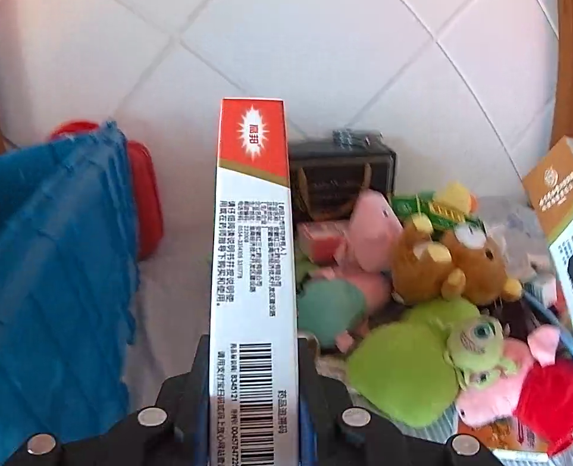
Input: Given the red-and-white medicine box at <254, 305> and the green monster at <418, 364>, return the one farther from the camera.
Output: the green monster
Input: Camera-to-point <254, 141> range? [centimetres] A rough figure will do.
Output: 12 centimeters
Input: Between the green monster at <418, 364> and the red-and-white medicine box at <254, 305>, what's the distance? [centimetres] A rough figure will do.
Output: 31 centimeters
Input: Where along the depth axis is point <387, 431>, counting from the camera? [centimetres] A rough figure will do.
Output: 7 centimeters
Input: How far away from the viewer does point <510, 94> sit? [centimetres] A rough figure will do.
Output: 82 centimeters
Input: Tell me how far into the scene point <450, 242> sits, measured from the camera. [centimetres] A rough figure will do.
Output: 46 centimeters
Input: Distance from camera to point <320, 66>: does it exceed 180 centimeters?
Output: no
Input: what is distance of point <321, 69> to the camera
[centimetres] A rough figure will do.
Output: 73 centimeters
